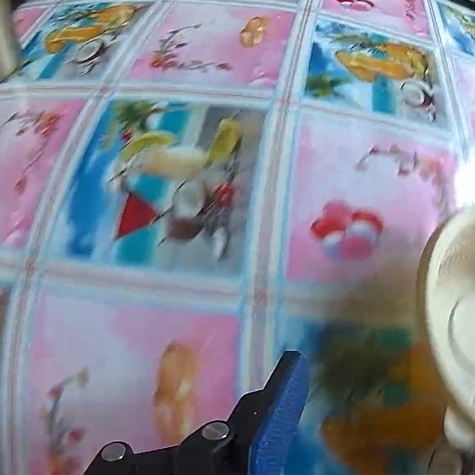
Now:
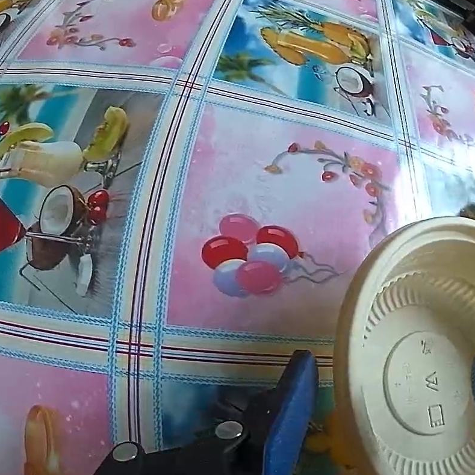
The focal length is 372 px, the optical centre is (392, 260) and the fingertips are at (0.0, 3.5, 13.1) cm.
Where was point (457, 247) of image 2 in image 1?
out of view
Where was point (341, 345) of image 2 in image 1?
[418, 298]
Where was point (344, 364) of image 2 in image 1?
[420, 313]
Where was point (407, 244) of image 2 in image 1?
[463, 224]
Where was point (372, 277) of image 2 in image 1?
[438, 249]
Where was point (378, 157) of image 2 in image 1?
[441, 155]
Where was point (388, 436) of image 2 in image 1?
[452, 372]
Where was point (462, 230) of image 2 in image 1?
out of view
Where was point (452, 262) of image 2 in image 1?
out of view
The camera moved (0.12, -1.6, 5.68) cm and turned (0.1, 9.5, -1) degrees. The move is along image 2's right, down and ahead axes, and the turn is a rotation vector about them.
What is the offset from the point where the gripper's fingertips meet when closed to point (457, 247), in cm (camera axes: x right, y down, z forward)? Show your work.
Match in image 1: out of view, so can't triangulate
Estimated depth ≈ 17.7 cm
Right of the camera = (x − centre x) × depth ÷ focal length = (457 − 392) × 17.7 ÷ 372 = 3.1 cm
Down from the camera = (y − centre y) × depth ÷ focal length = (247 − 260) × 17.7 ÷ 372 = -0.6 cm
Offset = (right, down, depth) − fingertips = (3.1, -0.6, 17.7) − (0.0, 3.5, 13.1) = (3.1, -4.1, 4.6) cm
Between the fingers? no
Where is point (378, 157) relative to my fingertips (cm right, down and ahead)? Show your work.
Match in image 1: (441, 155)
Lens distortion: small
Corrected for the turn = (441, 155) rotated by (-0.1, -9.5, 1) degrees = (381, 157)
Shift in x = 381 − 378 = 3 px, too small to triangulate
Estimated depth ≈ 22.9 cm
Right of the camera ≈ -0.9 cm
Down from the camera ≈ -6.5 cm
Offset = (right, down, depth) − fingertips = (-0.9, -6.5, 22.9) − (0.0, 3.5, 13.1) = (-0.9, -10.0, 9.8) cm
Between the fingers? no
